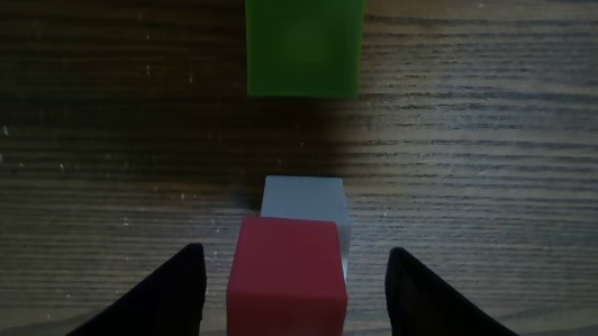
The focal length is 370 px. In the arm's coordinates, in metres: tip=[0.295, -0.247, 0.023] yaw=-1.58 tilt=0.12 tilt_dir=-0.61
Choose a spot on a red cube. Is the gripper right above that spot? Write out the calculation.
Red cube: pixel (284, 275)
Where the gripper would land: (291, 269)
Offset right in the picture ≈ -0.001 m
Offset up in the picture ≈ 0.011 m
Picture right, in the arm's axes = (cos(yaw), sin(yaw)) = (cos(-1.58), sin(-1.58)) = (-0.009, -1.000)
Picture up, in the arm's axes = (-sin(yaw), cos(yaw)) = (1.000, -0.009)
Move = offset right × picture right + offset up × picture up = -0.001 × (-0.009, -1.000) + 0.011 × (1.000, -0.009) = (0.011, 0.001) m
Goal = tip + move = (0.295, -0.247) + (0.011, 0.001) = (0.306, -0.246) m
Distance to move = √(0.011² + 0.001²) = 0.011 m
Lined up (within 0.02 m)? 0.011 < 0.02, so yes
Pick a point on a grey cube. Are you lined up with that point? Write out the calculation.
Grey cube: pixel (307, 201)
Where the gripper would land: (291, 269)
Offset right in the picture ≈ 0.005 m
Offset up in the picture ≈ 0.010 m
Picture right, in the arm's axes = (cos(yaw), sin(yaw)) = (cos(-1.58), sin(-1.58)) = (-0.009, -1.000)
Picture up, in the arm's axes = (-sin(yaw), cos(yaw)) = (1.000, -0.009)
Move = offset right × picture right + offset up × picture up = 0.005 × (-0.009, -1.000) + 0.010 × (1.000, -0.009) = (0.010, -0.005) m
Goal = tip + move = (0.295, -0.247) + (0.010, -0.005) = (0.305, -0.252) m
Distance to move = √(0.010² + (-0.005)²) = 0.011 m
Lined up (within 0.02 m)? 0.011 < 0.02, so yes
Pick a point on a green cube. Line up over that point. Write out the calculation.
Green cube: pixel (305, 35)
Where the gripper would land: (291, 269)
Offset right in the picture ≈ 0.004 m
Offset up in the picture ≈ 0.059 m
Picture right, in the arm's axes = (cos(yaw), sin(yaw)) = (cos(-1.58), sin(-1.58)) = (-0.009, -1.000)
Picture up, in the arm's axes = (-sin(yaw), cos(yaw)) = (1.000, -0.009)
Move = offset right × picture right + offset up × picture up = 0.004 × (-0.009, -1.000) + 0.059 × (1.000, -0.009) = (0.059, -0.005) m
Goal = tip + move = (0.295, -0.247) + (0.059, -0.005) = (0.354, -0.252) m
Distance to move = √(0.059² + (-0.005)²) = 0.059 m
Lined up to begin with (within 0.02 m)? 0.059 ≥ 0.02, so no
